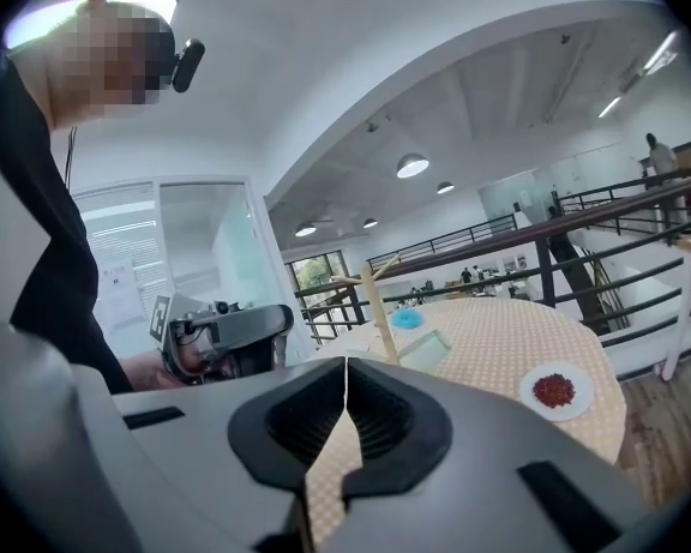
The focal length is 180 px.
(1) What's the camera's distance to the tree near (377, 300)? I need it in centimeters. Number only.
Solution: 35.9
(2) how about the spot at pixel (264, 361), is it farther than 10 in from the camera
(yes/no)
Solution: no
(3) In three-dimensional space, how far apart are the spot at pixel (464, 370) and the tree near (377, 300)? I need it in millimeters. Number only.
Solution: 314
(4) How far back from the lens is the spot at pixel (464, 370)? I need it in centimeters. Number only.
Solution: 38.9
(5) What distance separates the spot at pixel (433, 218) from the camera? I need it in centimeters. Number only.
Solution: 602.5
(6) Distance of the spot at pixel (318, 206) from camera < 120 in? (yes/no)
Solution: no
